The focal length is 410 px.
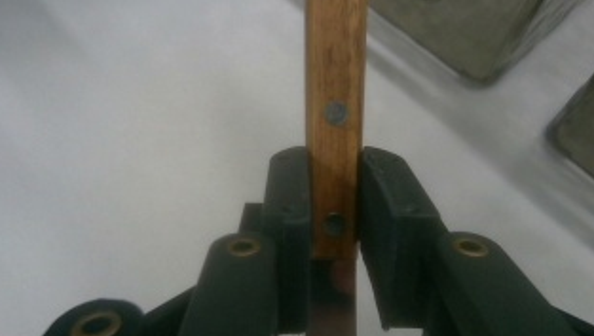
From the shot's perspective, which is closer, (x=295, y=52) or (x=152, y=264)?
(x=152, y=264)

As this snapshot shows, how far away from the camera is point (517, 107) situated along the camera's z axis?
183mm

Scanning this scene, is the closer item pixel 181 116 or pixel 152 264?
pixel 152 264

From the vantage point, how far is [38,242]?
18.3cm

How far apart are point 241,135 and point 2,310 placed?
0.12 metres

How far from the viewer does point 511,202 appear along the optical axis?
0.17m

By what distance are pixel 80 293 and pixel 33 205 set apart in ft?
0.17

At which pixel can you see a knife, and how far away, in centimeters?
(336, 67), 8.2 centimeters

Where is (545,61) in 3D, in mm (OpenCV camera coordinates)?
(116, -50, 190)

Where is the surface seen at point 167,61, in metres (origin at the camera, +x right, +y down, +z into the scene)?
(-0.068, -0.056, 0.214)

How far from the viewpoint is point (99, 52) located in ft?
0.73

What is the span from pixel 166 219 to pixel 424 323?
0.437 feet

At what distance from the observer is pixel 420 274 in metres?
0.07

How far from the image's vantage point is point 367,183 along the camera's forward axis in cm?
8.5

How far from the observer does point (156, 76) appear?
21.1cm

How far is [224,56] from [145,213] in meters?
0.09

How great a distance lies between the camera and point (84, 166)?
0.20 meters

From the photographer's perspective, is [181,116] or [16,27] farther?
[16,27]
